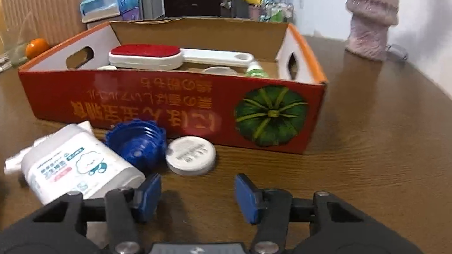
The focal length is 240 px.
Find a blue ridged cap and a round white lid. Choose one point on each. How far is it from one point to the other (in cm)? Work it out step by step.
Blue ridged cap: pixel (136, 144), depth: about 18.3 cm
Round white lid: pixel (190, 155), depth: about 18.8 cm
Gap across the image: about 4.4 cm
Depth gap = 18.8 - 18.3 = 0.5 cm
Total distance = sqrt(gap across the image^2 + depth gap^2) = sqrt(4.4^2 + 0.5^2) = 4.4 cm
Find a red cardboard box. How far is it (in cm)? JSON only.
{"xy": [165, 109], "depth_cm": 19.9}
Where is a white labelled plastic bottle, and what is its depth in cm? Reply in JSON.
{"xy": [79, 167], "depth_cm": 13.4}
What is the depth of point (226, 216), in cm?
15.2
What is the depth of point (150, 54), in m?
0.337
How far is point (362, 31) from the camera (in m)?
0.408
